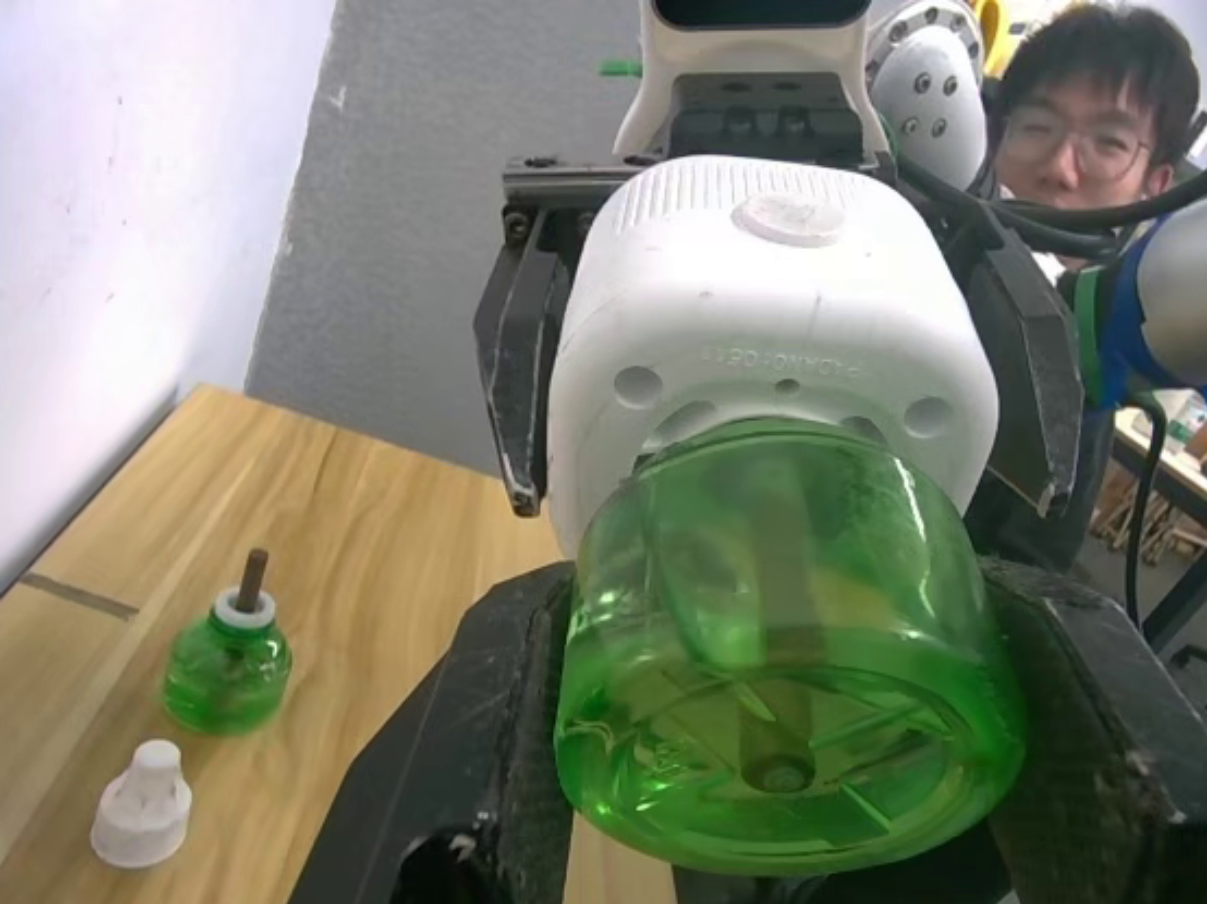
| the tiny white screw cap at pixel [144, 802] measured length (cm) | 4 |
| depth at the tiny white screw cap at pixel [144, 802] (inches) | 11 |
